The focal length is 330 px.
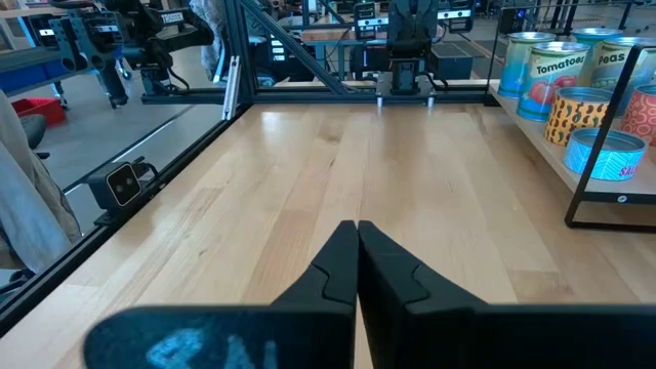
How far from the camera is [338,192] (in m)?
0.433

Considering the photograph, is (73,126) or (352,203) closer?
(352,203)

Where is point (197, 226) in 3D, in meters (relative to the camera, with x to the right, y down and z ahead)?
(-0.152, 0.051, 0.391)

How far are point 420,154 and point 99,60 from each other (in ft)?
2.151

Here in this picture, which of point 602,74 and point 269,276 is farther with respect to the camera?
point 602,74

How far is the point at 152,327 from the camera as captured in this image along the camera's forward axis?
33 mm

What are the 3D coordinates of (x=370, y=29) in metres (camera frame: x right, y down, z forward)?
(0.077, -0.265, 0.572)

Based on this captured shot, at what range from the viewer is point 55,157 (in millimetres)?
2417

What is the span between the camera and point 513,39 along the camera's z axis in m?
0.546

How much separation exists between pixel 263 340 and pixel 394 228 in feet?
1.125

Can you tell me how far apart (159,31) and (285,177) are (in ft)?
1.865

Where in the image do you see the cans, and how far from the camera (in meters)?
(574, 82), 0.453 meters

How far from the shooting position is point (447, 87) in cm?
74.9

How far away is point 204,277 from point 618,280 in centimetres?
37.3

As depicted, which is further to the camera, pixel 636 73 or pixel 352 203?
pixel 636 73

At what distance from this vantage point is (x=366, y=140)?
568 mm

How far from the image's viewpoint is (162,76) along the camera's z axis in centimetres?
80.1

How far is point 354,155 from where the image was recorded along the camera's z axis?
525 mm
